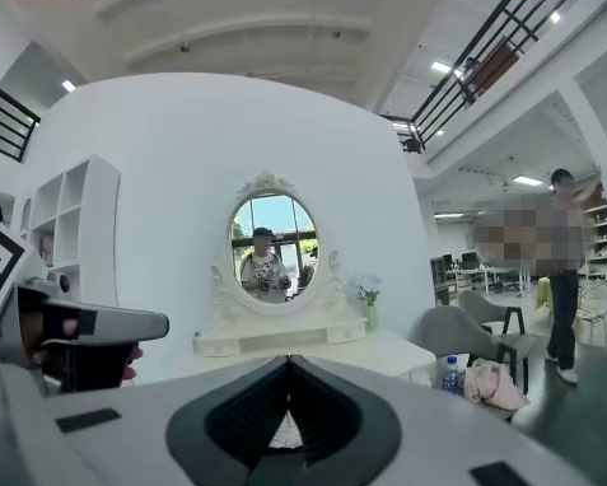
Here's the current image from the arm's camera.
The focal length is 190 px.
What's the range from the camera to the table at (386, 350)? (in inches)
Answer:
24.8 inches
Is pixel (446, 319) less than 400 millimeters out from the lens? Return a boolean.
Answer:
False
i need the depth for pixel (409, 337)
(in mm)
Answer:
941 millimeters
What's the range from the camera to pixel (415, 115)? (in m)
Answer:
3.343 meters
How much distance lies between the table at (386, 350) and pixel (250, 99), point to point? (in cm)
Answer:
158.9 centimeters
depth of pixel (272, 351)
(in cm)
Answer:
74.2 centimeters
